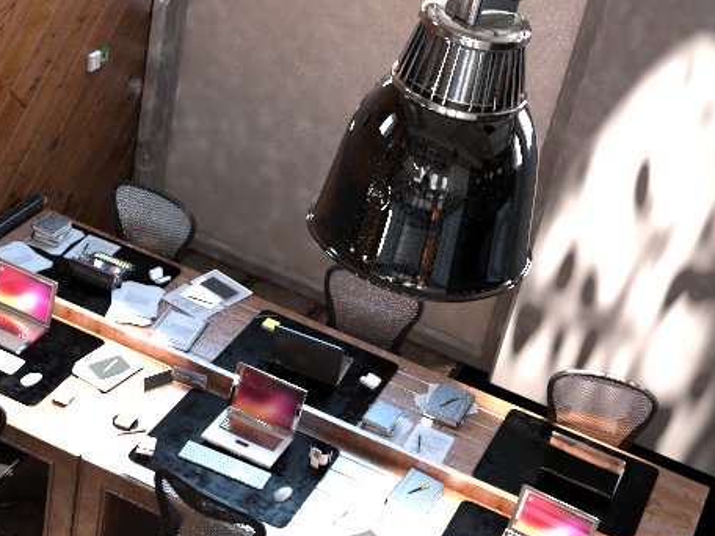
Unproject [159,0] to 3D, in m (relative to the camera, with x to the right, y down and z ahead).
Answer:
(-1.25, -1.68, 8.75)

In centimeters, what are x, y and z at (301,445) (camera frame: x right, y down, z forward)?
(-28, 88, 689)

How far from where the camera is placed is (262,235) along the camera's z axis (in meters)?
9.36

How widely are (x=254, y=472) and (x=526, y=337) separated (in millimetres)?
2456

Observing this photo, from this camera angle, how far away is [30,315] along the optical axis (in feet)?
23.8

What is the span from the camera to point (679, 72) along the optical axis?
7.39 meters

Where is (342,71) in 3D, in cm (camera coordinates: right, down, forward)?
(-9, -121, 857)

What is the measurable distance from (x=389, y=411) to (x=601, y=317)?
5.70ft

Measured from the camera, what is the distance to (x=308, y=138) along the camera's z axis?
8.88m

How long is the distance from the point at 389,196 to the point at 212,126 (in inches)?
265

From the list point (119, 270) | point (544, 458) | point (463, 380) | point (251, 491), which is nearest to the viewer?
point (251, 491)

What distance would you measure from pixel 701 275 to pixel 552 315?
3.11 feet

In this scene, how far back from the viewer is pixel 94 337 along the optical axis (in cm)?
729

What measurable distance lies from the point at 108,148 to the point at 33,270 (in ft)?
5.05

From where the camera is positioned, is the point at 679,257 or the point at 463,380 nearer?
the point at 679,257

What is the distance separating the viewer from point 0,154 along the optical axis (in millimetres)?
7770

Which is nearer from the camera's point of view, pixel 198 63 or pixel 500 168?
pixel 500 168

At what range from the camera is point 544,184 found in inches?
326

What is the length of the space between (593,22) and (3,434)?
3.86m

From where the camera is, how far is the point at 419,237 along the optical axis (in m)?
2.53

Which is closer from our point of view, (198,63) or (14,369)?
(14,369)

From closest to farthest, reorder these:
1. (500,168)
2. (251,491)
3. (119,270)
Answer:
(500,168) < (251,491) < (119,270)

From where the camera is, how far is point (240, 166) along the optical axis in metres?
9.19
